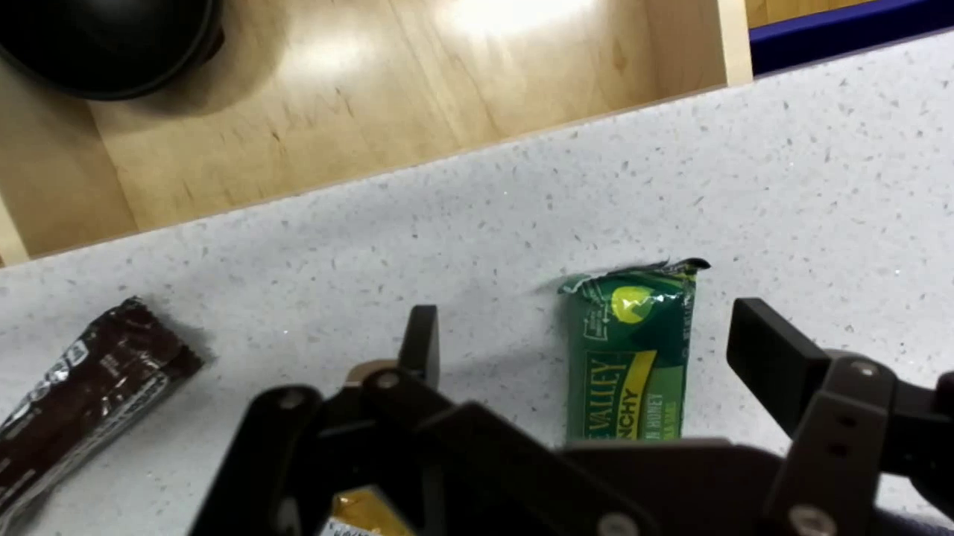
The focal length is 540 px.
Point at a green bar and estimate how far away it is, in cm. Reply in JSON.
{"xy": [630, 356], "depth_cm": 19.1}
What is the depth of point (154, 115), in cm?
33.3
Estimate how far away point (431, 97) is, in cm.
33.6
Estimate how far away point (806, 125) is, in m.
0.197
